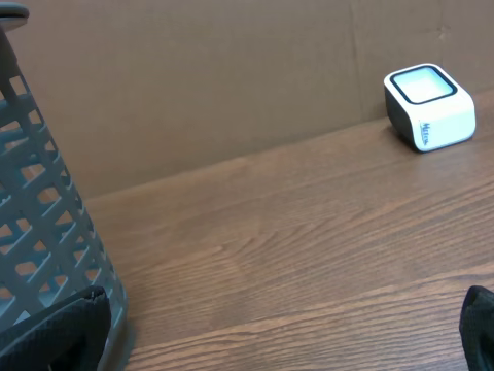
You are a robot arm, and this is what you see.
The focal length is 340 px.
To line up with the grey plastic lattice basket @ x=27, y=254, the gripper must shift left.
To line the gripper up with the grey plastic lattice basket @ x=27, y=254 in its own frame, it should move 0.15 metres left and 0.05 metres down.
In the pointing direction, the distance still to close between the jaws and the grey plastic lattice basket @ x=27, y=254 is 0.09 metres.
